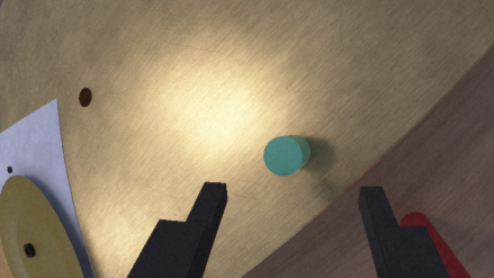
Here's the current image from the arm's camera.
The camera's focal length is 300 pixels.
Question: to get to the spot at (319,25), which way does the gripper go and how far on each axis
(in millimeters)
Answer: 18 millimeters to the right, 77 millimeters up, 105 millimeters forward.

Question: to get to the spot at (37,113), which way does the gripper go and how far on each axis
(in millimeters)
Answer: 325 millimeters to the left, 1 millimeter up, 144 millimeters forward.

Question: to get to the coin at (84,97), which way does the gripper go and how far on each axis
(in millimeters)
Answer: 221 millimeters to the left, 20 millimeters up, 129 millimeters forward.

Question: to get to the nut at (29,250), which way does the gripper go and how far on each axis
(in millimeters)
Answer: 370 millimeters to the left, 175 millimeters down, 71 millimeters forward.

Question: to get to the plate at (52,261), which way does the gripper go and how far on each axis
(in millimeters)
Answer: 321 millimeters to the left, 182 millimeters down, 69 millimeters forward.

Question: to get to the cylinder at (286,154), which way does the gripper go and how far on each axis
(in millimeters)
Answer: 5 millimeters to the left, 1 millimeter up, 41 millimeters forward.

